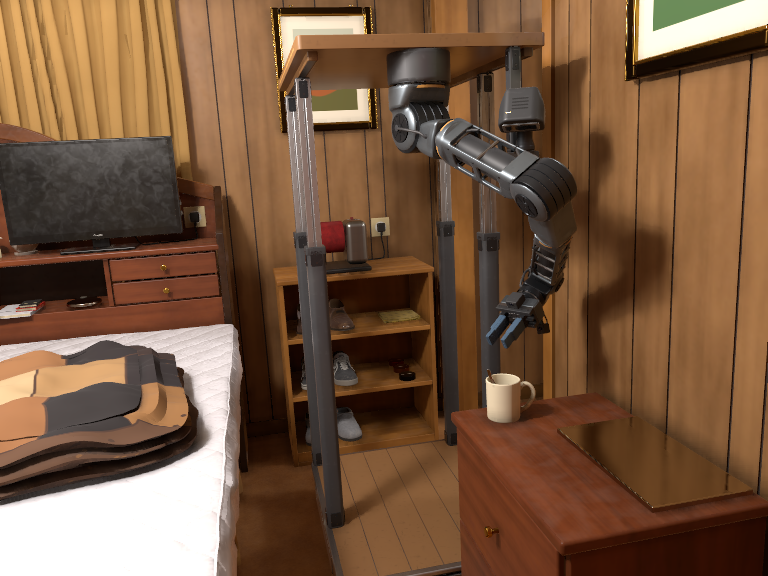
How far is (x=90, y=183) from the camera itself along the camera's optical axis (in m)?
2.270

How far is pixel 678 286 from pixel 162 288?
1792mm

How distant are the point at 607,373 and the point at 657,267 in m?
0.351

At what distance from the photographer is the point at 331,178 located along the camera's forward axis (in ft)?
9.017

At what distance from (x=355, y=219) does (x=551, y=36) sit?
1.149 meters

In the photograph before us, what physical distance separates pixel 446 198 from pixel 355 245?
50.1 cm

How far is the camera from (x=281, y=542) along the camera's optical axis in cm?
205.8

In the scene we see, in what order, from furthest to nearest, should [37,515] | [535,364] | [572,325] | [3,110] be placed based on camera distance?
[535,364]
[3,110]
[572,325]
[37,515]

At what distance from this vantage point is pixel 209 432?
1401 mm

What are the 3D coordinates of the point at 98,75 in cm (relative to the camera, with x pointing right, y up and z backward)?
(-111.7, 83.1, -244.5)

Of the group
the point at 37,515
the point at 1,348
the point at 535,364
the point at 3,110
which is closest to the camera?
the point at 37,515

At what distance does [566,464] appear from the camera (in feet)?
4.076

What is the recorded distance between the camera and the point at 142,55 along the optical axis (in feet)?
7.987

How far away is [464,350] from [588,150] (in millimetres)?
1487

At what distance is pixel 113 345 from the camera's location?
168.6cm

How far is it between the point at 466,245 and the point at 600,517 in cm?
184.6

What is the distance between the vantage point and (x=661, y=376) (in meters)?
1.361

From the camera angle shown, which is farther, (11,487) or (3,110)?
(3,110)

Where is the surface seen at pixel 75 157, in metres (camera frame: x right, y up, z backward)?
(-1.107, 0.468, -2.244)

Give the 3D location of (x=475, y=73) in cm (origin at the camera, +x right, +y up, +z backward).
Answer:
(26.1, 61.1, -178.2)

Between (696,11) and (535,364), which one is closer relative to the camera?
(696,11)

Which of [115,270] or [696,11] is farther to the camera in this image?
[115,270]

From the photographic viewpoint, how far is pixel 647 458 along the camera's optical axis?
1224 mm
